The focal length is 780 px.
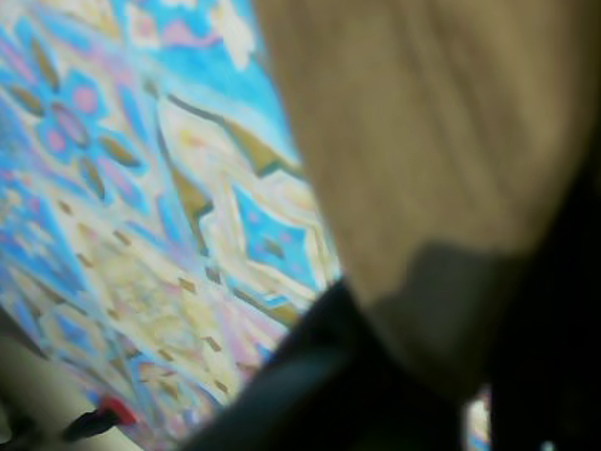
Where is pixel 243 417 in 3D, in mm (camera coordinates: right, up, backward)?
(-5, -18, -77)

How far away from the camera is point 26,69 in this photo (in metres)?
0.28

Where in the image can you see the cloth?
[427, 0]

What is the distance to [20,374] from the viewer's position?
2.97 m

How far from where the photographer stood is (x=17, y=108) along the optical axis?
31.1cm

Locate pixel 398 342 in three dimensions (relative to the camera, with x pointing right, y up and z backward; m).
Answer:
(0.011, -0.013, -0.088)

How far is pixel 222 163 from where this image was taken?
0.23 metres

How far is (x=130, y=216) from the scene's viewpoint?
0.30 m

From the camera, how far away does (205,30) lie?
20.0 cm

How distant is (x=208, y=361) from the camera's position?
1.125ft

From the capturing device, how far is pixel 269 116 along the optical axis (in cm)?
20.3
